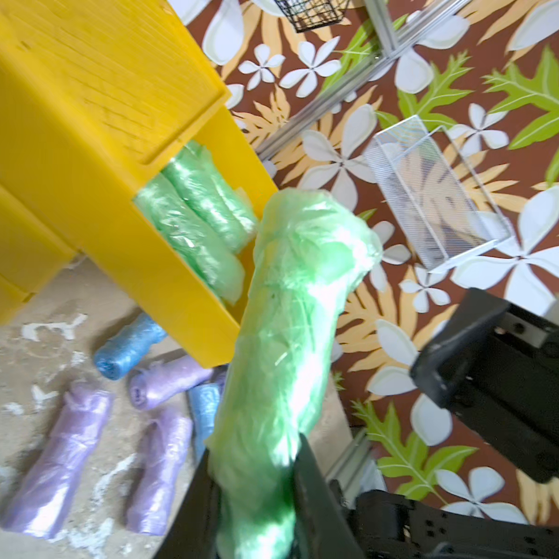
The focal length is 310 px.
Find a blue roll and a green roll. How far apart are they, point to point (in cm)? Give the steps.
Blue roll: at (124, 350), depth ≈ 32.0 cm
Green roll: at (316, 251), depth ≈ 10.3 cm
Gap in the image plane ≈ 17.6 cm
Depth gap = 32.0 - 10.3 = 21.7 cm
Straight-line distance = √(gap in the image plane² + depth gap²) = √(17.6² + 21.7²) = 27.9 cm
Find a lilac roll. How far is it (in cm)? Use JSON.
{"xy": [37, 511], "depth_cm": 23.0}
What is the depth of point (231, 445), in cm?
7.7
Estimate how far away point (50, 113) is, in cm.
14.1
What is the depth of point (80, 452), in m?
0.263
